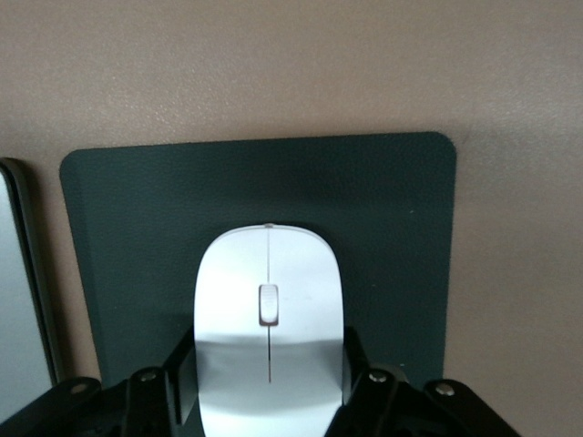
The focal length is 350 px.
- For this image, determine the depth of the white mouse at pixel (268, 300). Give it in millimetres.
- 135 mm
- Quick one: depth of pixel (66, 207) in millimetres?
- 145 mm
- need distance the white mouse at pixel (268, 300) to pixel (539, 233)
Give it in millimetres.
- 121 mm
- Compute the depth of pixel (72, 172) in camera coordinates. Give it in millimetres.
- 141 mm
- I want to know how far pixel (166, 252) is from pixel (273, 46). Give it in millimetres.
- 94 mm
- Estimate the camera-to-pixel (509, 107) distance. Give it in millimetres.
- 140 mm
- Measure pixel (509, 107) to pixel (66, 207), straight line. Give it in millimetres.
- 184 mm
